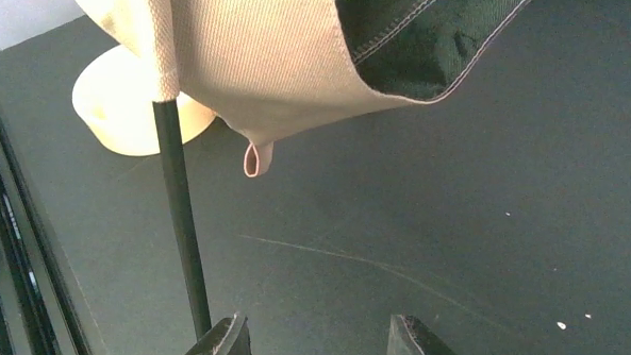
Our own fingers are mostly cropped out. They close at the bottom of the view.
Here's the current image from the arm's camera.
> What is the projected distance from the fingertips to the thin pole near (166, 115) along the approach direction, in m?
0.027 m
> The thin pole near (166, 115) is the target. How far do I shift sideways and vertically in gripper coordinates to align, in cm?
3.7 cm to the left; 4.5 cm up
